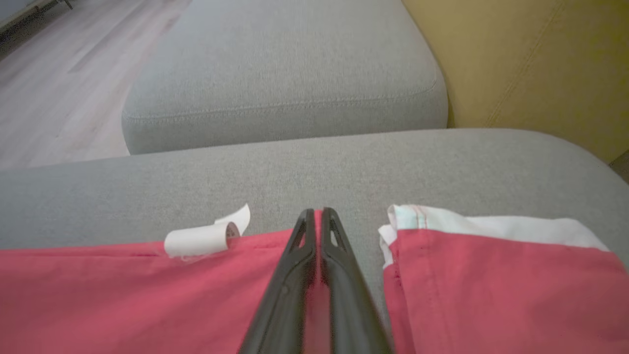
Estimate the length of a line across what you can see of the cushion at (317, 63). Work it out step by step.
Physical span ≈ 49.7 cm
Opposite edges: (137, 79), (431, 54)
Apparent span = sqrt((431 - 137)^2 + (79 - 54)^2) = 295 px
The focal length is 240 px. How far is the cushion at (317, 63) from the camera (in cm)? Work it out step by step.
Depth = focal length * physical span / apparent span = 240 * 49.7 / 295 = 40.4 cm
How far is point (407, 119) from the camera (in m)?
0.36
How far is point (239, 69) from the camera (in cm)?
37.6
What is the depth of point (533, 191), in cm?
20.7
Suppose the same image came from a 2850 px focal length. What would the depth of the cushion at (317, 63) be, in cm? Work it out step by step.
Depth = focal length * physical span / apparent span = 2850 * 49.7 / 295 = 480.2 cm
